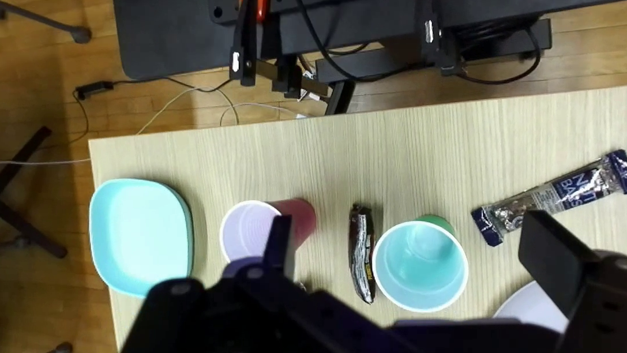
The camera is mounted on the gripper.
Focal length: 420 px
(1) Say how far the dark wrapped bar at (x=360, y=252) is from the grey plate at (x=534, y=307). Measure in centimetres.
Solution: 21.0
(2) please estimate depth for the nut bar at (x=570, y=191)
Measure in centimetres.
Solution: 45.2
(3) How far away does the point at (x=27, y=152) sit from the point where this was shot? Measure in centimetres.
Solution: 174.3
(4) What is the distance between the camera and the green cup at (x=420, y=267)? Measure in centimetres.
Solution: 51.0
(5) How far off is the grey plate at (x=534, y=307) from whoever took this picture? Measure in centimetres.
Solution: 47.6
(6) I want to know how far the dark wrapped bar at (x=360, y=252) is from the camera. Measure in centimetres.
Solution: 52.9
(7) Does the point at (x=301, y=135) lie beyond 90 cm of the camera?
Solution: no
